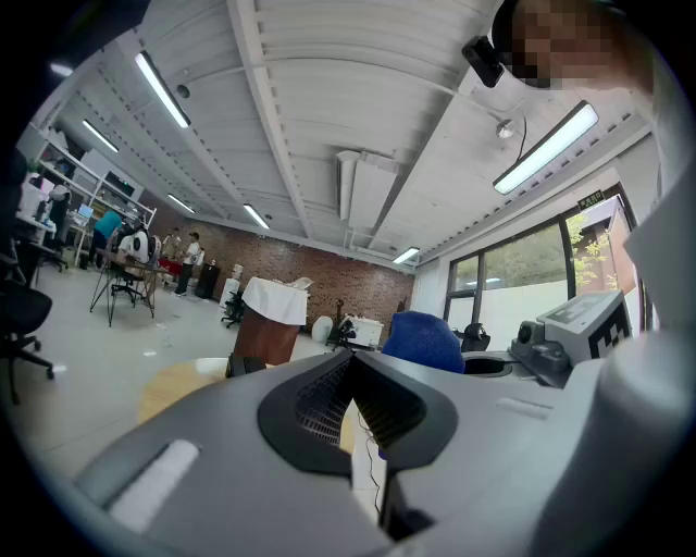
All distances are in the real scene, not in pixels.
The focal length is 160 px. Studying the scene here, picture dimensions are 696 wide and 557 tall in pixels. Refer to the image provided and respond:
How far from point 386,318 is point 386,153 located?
12.841 feet

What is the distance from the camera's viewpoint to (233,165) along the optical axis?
243.7cm

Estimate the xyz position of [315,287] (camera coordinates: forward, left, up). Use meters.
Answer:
(4.516, 0.970, -0.426)

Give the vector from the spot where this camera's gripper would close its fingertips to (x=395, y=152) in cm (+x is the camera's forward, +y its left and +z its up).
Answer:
(162.4, -54.7, 154.1)

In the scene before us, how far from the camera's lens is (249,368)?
0.412 m

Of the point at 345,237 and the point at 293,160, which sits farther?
the point at 345,237

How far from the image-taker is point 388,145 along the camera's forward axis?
1.650 m

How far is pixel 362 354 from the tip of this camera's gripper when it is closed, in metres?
0.010

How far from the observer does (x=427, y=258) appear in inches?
163.44

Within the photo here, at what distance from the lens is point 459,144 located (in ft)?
4.335

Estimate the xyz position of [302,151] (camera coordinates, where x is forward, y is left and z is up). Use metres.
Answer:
(2.017, 0.692, 1.757)

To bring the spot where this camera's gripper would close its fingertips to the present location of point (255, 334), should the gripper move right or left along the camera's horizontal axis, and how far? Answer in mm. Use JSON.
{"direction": "left", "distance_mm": 638}

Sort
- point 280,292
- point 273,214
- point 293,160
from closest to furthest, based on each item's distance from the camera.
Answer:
point 280,292 → point 293,160 → point 273,214

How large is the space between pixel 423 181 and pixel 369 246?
259.1cm

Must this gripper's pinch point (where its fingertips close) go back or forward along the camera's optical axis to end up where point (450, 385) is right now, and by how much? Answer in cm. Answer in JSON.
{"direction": "back", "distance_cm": 5.4}

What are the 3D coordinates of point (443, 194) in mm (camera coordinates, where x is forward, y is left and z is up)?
(2142, -1393, 1182)

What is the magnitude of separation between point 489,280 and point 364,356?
11.050ft

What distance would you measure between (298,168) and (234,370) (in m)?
2.882

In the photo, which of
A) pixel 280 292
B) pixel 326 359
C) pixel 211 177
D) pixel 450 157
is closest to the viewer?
pixel 326 359

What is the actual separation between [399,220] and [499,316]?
2488mm

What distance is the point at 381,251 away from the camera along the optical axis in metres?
4.711

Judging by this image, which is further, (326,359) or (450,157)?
(450,157)

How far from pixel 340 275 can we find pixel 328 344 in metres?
1.912

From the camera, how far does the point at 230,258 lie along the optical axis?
4.486 metres

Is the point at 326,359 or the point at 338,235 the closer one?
the point at 326,359

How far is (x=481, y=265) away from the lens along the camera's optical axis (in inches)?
102.70

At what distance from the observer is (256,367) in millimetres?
429
